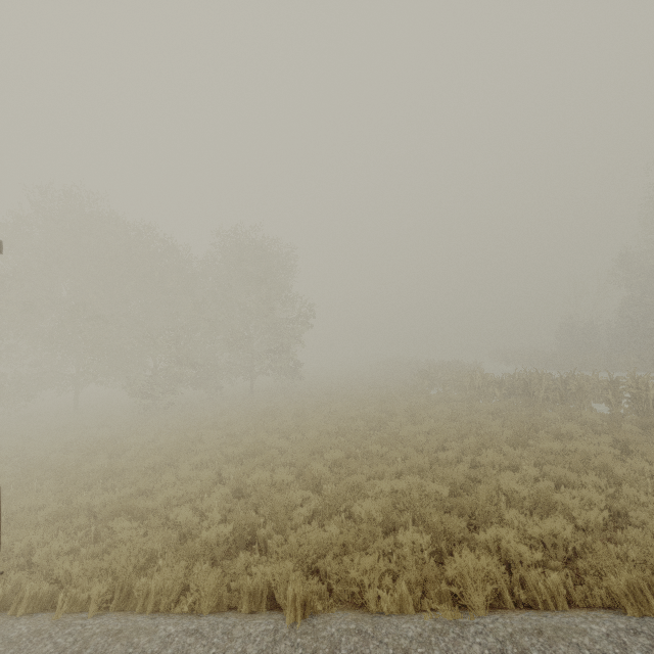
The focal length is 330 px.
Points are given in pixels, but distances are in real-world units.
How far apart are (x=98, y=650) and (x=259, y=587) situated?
6.47ft

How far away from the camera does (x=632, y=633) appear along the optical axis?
3.54 meters

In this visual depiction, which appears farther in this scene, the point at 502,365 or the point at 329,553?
the point at 502,365

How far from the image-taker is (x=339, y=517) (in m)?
7.08

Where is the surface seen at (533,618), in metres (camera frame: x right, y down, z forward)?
(2.47, 3.48, 3.90)

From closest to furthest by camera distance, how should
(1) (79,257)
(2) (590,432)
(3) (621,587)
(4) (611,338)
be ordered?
(3) (621,587), (2) (590,432), (1) (79,257), (4) (611,338)

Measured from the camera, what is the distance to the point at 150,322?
24.5m

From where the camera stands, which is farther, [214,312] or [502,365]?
[502,365]

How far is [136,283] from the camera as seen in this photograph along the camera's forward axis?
22703 millimetres

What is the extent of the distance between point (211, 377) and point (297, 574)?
75.4 feet

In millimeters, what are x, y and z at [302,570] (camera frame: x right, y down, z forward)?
(-421, 4268, 5727)

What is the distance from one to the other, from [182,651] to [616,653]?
15.3 feet

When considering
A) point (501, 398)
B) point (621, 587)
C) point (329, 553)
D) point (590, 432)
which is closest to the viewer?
point (621, 587)

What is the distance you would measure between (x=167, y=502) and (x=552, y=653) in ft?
25.9

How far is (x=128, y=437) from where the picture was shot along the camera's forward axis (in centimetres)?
1530

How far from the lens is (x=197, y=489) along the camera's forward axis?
8.64 metres

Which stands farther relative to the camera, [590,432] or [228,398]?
[228,398]

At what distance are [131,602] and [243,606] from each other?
1940mm

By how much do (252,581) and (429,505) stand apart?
3741 millimetres

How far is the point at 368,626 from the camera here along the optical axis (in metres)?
3.90

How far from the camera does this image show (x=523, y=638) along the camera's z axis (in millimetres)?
3584

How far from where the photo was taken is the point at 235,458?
445 inches

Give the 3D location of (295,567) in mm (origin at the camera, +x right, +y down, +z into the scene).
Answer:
(-478, 3694, 5020)
